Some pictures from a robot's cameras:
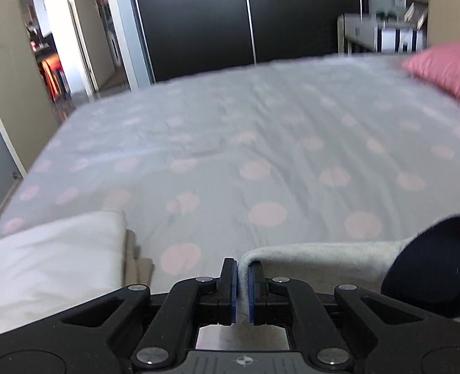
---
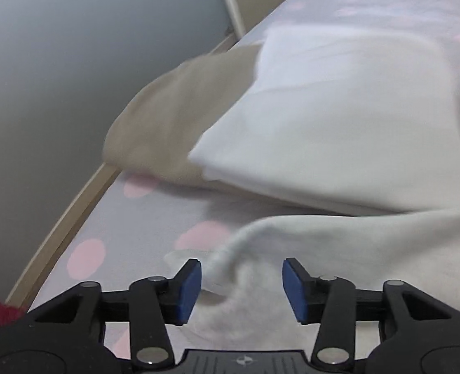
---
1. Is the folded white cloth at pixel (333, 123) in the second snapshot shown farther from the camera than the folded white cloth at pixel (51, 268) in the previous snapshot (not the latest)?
No
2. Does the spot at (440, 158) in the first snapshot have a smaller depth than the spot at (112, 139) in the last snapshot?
No
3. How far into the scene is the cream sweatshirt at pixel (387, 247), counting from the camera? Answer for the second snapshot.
0.195m
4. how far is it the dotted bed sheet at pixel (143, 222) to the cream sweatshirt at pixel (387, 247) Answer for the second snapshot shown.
0.325m
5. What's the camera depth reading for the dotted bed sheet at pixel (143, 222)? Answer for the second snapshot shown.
0.422m
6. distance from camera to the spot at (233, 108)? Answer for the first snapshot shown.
0.983m
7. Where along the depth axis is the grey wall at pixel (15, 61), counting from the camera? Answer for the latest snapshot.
0.899m
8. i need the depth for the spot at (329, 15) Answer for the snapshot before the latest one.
2.041m
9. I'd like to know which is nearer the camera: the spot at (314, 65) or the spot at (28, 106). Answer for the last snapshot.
The spot at (314, 65)
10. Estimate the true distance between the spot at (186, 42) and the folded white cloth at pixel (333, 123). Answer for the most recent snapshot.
1.524m
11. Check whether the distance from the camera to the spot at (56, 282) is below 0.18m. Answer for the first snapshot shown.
No
